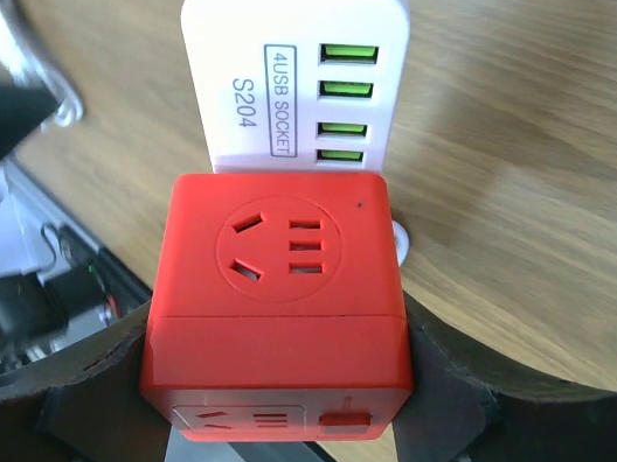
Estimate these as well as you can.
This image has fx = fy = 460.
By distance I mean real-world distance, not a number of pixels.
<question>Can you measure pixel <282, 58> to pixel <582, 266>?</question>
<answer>about 166 millimetres</answer>
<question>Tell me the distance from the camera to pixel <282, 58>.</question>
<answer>about 99 millimetres</answer>
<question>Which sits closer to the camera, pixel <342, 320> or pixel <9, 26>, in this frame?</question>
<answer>pixel <342, 320></answer>
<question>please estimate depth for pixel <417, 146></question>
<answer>about 227 millimetres</answer>
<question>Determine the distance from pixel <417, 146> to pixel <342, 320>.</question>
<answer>about 145 millimetres</answer>
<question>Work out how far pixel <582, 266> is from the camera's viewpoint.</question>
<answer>about 198 millimetres</answer>
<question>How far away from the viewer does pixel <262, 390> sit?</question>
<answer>about 96 millimetres</answer>
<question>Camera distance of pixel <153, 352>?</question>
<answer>about 99 millimetres</answer>
